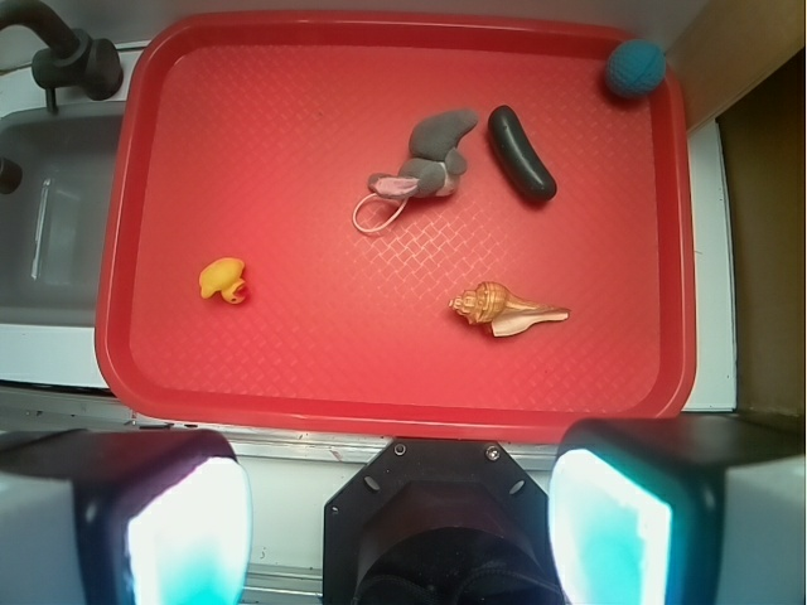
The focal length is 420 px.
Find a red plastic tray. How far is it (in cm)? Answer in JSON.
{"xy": [378, 364], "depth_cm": 29.5}
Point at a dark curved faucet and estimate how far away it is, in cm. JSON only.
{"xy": [57, 57], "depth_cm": 28.1}
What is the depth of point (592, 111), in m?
0.31
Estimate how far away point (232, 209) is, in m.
0.31
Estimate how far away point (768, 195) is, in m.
0.26
